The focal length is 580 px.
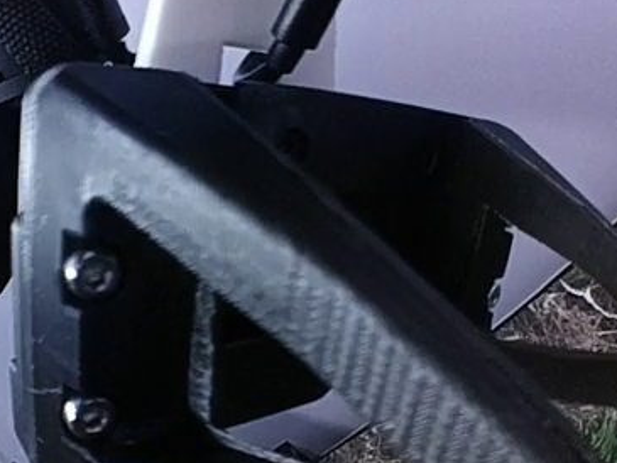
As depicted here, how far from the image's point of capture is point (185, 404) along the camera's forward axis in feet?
0.27

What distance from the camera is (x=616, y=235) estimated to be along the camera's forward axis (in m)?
0.09

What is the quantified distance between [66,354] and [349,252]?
0.04 meters

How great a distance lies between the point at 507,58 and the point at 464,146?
1.450 feet

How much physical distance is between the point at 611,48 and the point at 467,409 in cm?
59.1

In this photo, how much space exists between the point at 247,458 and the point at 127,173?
4.2 cm

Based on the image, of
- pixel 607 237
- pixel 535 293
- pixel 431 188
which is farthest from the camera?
pixel 535 293

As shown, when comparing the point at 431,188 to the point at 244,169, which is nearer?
the point at 244,169

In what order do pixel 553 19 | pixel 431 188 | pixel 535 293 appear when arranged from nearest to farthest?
1. pixel 431 188
2. pixel 553 19
3. pixel 535 293

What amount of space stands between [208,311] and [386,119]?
57mm

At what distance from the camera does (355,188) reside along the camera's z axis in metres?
0.11

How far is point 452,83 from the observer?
19.95 inches

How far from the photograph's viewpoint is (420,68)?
496mm

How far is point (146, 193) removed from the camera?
2.57 inches

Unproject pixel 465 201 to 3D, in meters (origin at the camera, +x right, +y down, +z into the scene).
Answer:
(0.033, -0.006, 0.120)

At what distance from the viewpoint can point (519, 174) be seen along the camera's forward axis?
4.28 inches

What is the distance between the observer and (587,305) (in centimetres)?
51.1

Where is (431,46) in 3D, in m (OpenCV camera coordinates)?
(0.111, -0.163, 0.490)

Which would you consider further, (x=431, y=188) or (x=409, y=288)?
(x=431, y=188)

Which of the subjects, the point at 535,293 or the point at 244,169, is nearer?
the point at 244,169

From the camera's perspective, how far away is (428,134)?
0.12 meters

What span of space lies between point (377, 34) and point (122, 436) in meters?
0.46

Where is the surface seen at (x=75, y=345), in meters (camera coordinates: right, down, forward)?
(-0.031, 0.015, 0.072)
